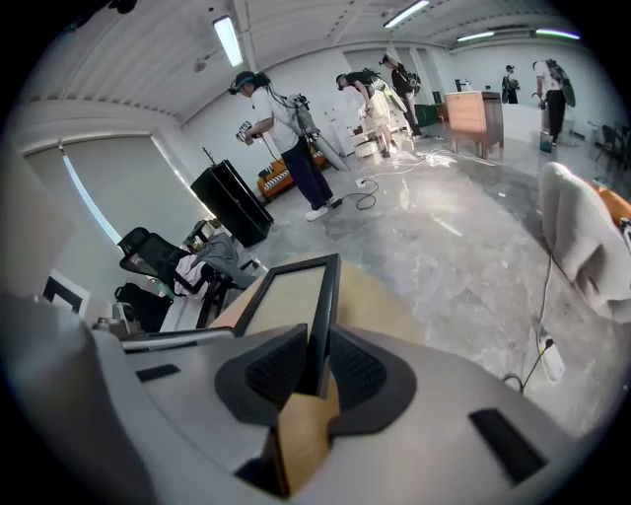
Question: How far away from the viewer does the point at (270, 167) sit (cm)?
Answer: 330.7 cm

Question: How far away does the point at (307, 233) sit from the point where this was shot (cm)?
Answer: 154.0 cm

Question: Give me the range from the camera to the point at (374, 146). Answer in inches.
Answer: 97.6 in

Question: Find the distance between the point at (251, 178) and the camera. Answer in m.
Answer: 3.333 m

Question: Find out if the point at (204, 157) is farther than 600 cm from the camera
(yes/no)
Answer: no

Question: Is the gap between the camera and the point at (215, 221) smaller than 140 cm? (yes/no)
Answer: no

